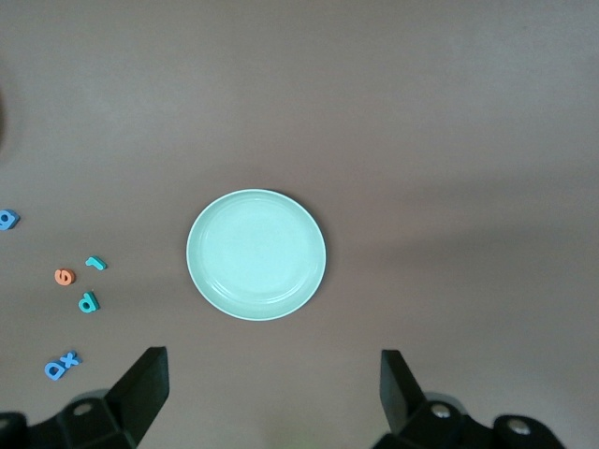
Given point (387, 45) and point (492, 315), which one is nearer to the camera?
point (387, 45)

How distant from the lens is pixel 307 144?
0.500m

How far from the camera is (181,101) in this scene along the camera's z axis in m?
0.489

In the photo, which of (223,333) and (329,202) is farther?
(223,333)

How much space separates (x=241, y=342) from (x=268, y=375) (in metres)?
0.073

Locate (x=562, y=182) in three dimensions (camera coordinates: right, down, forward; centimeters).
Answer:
(36.5, -6.0, 50.3)

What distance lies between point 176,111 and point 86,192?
182 mm

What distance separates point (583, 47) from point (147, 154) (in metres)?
0.594

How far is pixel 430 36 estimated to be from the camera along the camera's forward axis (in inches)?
18.14

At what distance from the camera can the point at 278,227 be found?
528 mm

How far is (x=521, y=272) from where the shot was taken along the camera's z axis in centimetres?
53.9

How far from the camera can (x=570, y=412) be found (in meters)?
0.599

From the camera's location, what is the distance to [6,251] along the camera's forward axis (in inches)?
21.72

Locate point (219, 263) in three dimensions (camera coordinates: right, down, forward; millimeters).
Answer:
(-123, 56, 543)

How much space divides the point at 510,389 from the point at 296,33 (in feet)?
2.098

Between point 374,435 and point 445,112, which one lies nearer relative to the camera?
point 445,112

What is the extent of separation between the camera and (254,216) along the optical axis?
1.719ft

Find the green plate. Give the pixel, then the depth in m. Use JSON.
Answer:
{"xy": [256, 253], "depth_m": 0.539}
